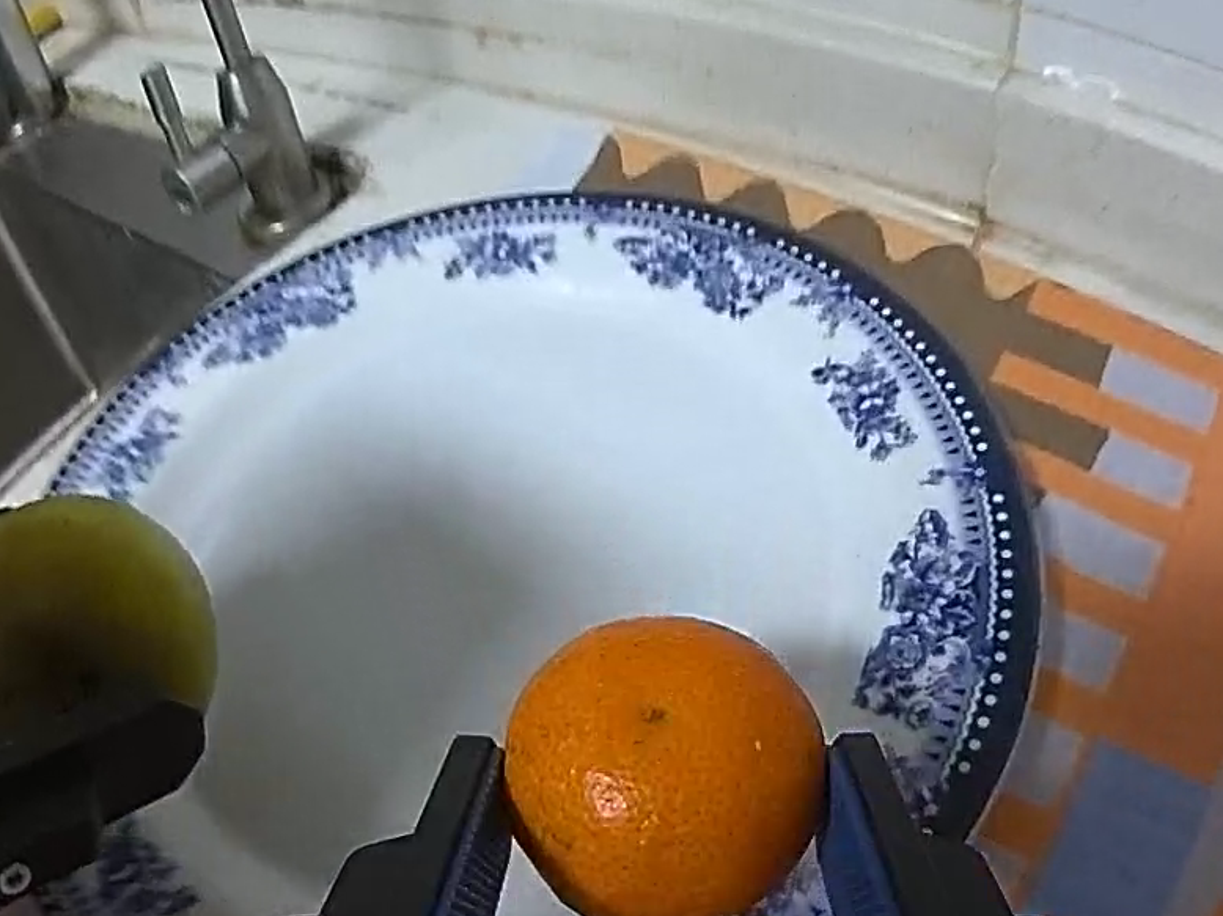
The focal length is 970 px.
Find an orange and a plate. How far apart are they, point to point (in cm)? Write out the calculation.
Orange: pixel (661, 740), depth ≈ 10.7 cm
Plate: pixel (469, 436), depth ≈ 21.3 cm
Difference across the image ≈ 6.0 cm
Depth difference = 21.3 - 10.7 = 10.6 cm
Distance = √(difference across the image² + depth difference²) = √(6.0² + 10.6²) = 12.2 cm
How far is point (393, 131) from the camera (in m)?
0.320
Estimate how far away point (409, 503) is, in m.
0.202
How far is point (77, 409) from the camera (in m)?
0.265
